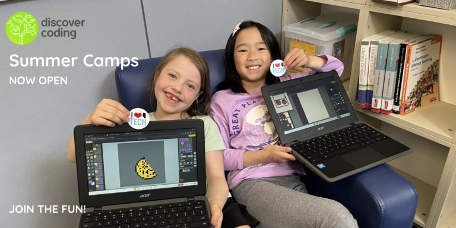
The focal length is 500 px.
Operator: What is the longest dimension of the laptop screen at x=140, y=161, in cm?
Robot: Best guess, 27.6 centimetres.
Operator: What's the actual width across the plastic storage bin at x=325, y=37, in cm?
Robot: About 24.6 centimetres across.
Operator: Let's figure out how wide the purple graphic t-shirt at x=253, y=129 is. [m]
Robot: Roughly 0.364 metres.
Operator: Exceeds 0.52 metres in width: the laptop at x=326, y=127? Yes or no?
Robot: No
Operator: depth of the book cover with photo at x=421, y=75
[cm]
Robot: Maybe 155.9 centimetres.
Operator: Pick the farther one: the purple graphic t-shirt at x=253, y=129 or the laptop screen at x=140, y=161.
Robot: The purple graphic t-shirt, it's more distant.
